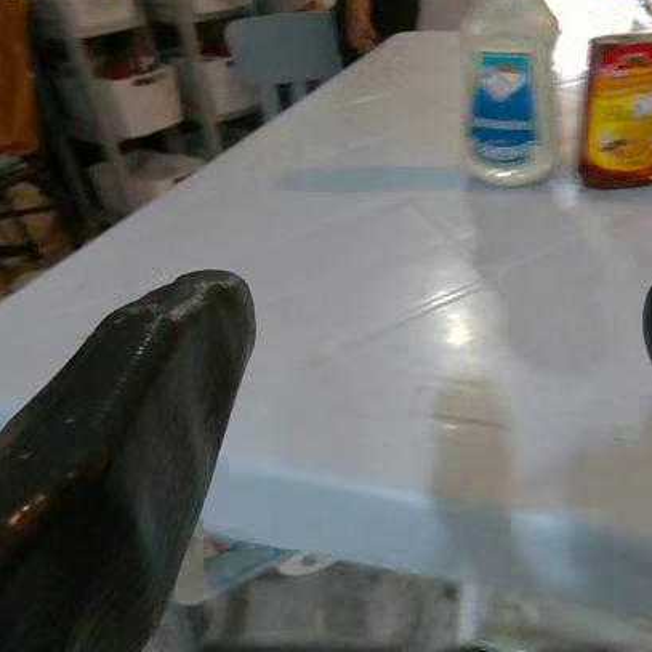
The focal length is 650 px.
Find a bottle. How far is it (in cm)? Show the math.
Position in the image: (510, 34)
Edge pixels: (465, 60), (551, 60)
Size in pixels = 551 - 465 = 86 px
Actual size ≈ 4.9 cm
Distance = focal length · actual size / size in pixels = 650 · 4.9 / 86 = 37.0 cm
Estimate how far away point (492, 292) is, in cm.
30.9
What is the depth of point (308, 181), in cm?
44.4
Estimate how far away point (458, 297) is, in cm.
30.8
